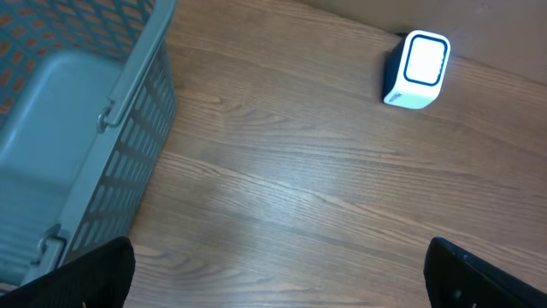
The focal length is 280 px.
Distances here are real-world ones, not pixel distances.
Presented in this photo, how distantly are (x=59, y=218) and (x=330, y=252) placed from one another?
0.409 meters

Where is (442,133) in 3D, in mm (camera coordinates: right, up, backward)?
(348, 44, -572)

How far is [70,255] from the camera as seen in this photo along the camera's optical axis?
22.6 cm

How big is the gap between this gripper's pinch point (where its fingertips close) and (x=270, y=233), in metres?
0.408

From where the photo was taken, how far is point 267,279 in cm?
47.6

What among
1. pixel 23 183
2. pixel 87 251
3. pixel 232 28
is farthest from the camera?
pixel 232 28

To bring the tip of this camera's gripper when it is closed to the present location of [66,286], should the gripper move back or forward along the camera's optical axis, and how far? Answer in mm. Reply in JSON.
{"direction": "back", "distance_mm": 28}

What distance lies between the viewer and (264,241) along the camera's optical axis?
486 millimetres

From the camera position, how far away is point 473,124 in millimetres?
586

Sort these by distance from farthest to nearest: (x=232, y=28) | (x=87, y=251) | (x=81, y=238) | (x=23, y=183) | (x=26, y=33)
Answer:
1. (x=232, y=28)
2. (x=23, y=183)
3. (x=26, y=33)
4. (x=87, y=251)
5. (x=81, y=238)

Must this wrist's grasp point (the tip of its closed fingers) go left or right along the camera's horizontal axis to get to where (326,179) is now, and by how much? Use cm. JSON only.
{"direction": "right", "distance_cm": 9.9}

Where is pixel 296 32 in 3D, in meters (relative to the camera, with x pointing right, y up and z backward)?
(0.044, 0.250, -0.567)

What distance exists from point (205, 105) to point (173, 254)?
0.266 m

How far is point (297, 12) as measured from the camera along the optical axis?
57.6 cm

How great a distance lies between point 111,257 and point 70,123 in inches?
19.21

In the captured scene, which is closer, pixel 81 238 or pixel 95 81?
pixel 81 238

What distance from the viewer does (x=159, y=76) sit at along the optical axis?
32.4cm

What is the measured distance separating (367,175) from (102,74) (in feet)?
1.686

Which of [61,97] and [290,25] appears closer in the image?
[61,97]

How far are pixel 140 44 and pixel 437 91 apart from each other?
501 mm

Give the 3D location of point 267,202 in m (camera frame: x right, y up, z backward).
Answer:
(-0.014, -0.085, -0.498)

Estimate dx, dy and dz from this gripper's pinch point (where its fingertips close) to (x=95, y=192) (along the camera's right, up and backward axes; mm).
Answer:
(-151, 2, -138)

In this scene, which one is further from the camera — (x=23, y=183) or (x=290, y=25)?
(x=290, y=25)

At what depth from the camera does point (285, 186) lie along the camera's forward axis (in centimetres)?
50.7

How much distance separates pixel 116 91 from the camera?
0.762ft

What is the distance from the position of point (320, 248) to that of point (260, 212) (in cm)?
12.6

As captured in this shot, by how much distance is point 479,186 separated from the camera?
562 millimetres
